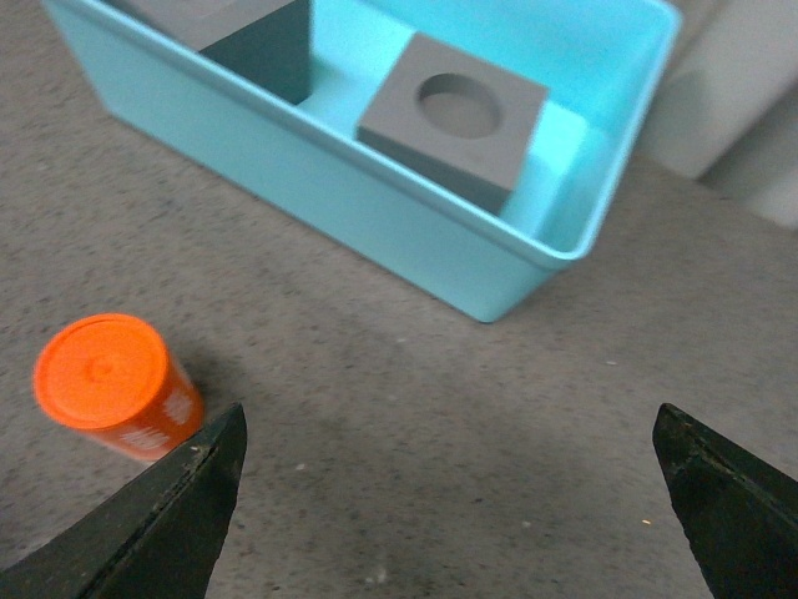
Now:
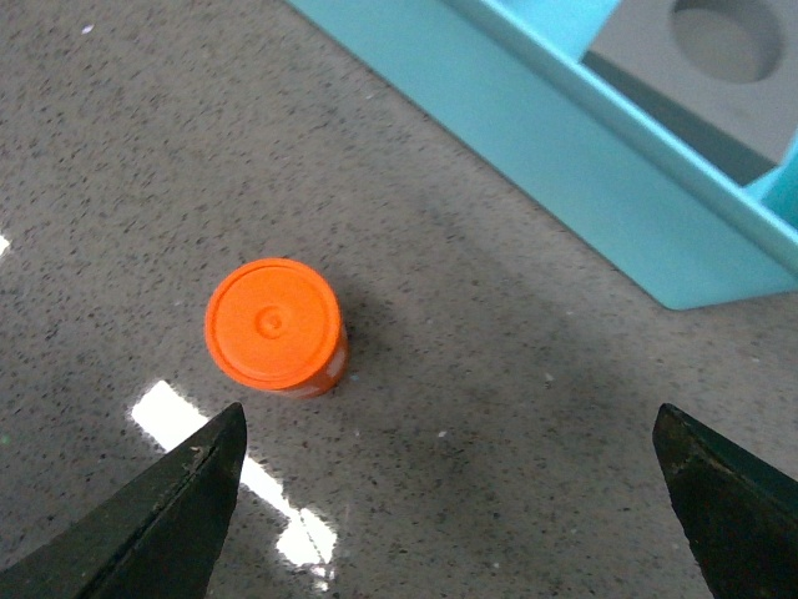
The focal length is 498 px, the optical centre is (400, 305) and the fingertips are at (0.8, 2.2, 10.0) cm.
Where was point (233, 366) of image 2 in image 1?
[64, 413]
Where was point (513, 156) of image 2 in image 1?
[331, 219]
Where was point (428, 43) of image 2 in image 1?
[237, 135]
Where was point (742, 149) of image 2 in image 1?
[485, 183]
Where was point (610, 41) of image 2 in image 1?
[374, 119]
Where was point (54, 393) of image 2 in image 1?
out of view
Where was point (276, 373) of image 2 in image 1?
[107, 413]
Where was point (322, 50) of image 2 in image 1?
[156, 154]
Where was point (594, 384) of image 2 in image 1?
[432, 397]
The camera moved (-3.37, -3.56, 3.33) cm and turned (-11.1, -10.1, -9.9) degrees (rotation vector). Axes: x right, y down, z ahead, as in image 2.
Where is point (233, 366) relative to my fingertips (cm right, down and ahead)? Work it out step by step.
Match in image 1: (64, 413)
Lens distortion: small
With the camera's turn undone = (64, 413) rotated by (11.1, 10.1, 9.9) degrees = (178, 264)
Disparity in y = 264 − 366 = -102 px
Pixels from centre = 264 − 305 = -41 px
Depth = (focal length × move down − pixels from centre × move ahead) ÷ disparity = (498 × (-3.56) − (-41) × 3.33) ÷ (-102) = (-1772.88 − (-136.53)) ÷ (-102) = -1636.35 ÷ (-102) = 16.0 cm
Right of the camera = (x − centre x) × depth ÷ focal length = (233 − 400) × 16.0 ÷ 498 = -5.4 cm
Down from the camera = (y − centre y) × depth ÷ focal length = (366 − 305) × 16.0 ÷ 498 = 2.0 cm
Offset = (right, down, depth) − fingertips = (-5.4, 2.0, 16.0) − (0.8, 2.2, 10.0) = (-6.2, -0.2, 6.0) cm
Would closing now pinch that exact spot? no
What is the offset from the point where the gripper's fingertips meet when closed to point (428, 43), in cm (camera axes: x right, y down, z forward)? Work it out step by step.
Match in image 1: (237, 135)
Lens distortion: small
With the camera's turn undone = (237, 135) rotated by (11.1, 10.1, 9.9) degrees = (360, 7)
Disparity in x = 360 − 428 = -68 px
Pixels from centre = 360 − 400 = -40 px
Depth = (focal length × move right − pixels from centre × move ahead) ÷ disparity = (498 × (-3.37) − (-40) × 3.33) ÷ (-68) = (-1678.26 − (-133.2)) ÷ (-68) = -1545.06 ÷ (-68) = 22.7 cm
Right of the camera = (x − centre x) × depth ÷ focal length = (428 − 400) × 22.7 ÷ 498 = 1.3 cm
Down from the camera = (y − centre y) × depth ÷ focal length = (43 − 305) × 22.7 ÷ 498 = -11.9 cm
Offset = (right, down, depth) − fingertips = (1.3, -11.9, 22.7) − (0.8, 2.2, 10.0) = (0.5, -14.1, 12.7) cm
Would closing now pinch that exact spot? no
